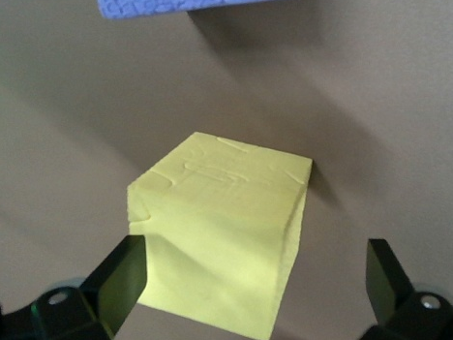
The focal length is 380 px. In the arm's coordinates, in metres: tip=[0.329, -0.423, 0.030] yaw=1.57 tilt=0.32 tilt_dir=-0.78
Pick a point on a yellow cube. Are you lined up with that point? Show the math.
Yellow cube: at (222, 238)
Where the gripper would land: (257, 257)
Gap right in the picture ≈ -0.007 m
Gap up in the picture ≈ 0.024 m
Picture right, in the arm's axes = (cos(yaw), sin(yaw)) = (cos(1.57), sin(1.57)) = (0.001, 1.000)
Picture up, in the arm's axes = (-sin(yaw), cos(yaw)) = (-1.000, 0.001)
Move = gap right × picture right + gap up × picture up = -0.007 × (0.001, 1.000) + 0.024 × (-1.000, 0.001) = (-0.024, -0.007) m
Target = tip + move = (0.329, -0.423) + (-0.024, -0.007) = (0.305, -0.430) m
Length of the move = √((-0.024)² + (-0.007)²) = 0.025 m
Lined up (within 0.02 m)? 0.025 ≥ 0.02, so no
